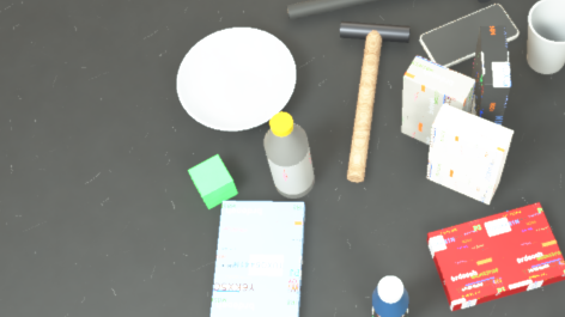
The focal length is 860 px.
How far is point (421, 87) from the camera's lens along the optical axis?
1161 mm

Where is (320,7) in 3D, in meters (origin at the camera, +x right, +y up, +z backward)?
(0.062, 0.247, -1.400)

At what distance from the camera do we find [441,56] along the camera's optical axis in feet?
4.430

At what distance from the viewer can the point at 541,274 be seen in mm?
1159

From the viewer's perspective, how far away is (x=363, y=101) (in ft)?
4.300

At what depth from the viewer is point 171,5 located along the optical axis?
4.792 ft

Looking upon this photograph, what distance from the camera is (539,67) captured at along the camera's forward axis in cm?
131.3

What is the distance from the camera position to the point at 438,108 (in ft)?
3.883

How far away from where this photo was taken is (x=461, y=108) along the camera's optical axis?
115.0 centimetres

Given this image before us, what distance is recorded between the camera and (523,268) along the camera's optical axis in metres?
1.166

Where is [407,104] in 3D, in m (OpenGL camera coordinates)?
(0.179, 0.077, -1.224)

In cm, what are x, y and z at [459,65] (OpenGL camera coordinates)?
(27.8, 14.7, -135.0)
